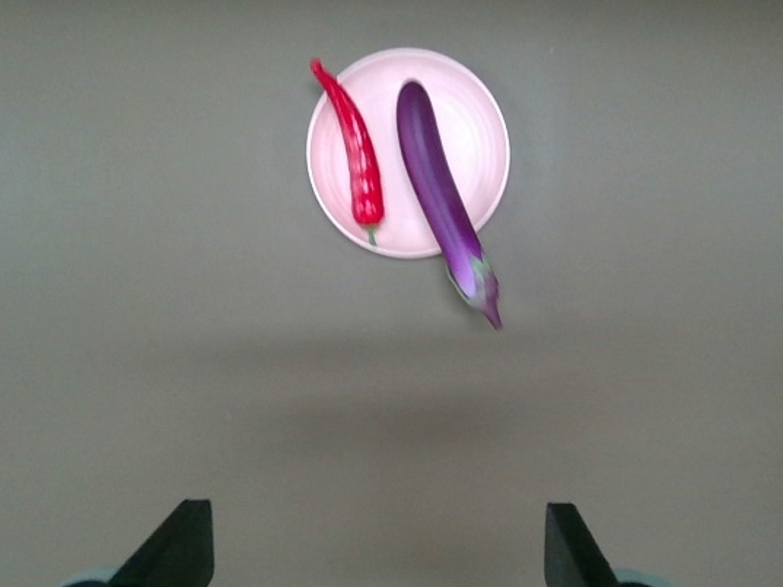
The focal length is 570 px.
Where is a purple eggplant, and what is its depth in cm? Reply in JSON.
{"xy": [473, 276], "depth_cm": 51.9}
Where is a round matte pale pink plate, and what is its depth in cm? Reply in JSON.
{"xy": [468, 118], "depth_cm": 56.1}
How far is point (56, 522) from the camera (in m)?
0.604
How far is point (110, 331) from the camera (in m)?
0.584
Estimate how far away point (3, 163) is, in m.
0.565
